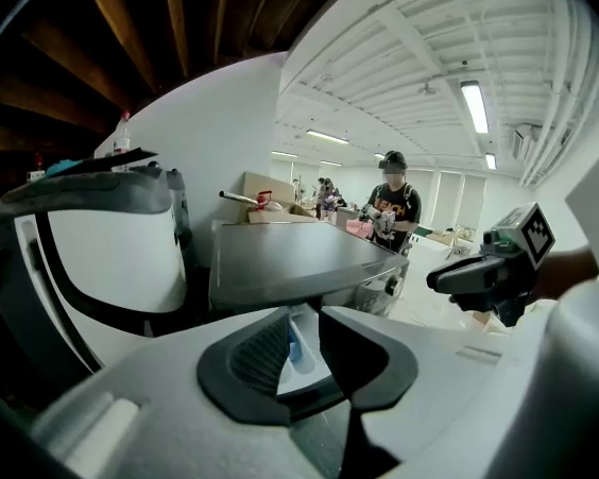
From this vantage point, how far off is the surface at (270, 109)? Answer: approx. 1.39 m
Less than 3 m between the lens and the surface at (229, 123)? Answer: yes
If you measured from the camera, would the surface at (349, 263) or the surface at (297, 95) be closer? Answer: the surface at (349, 263)
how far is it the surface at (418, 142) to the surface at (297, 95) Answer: approx. 3.57 m
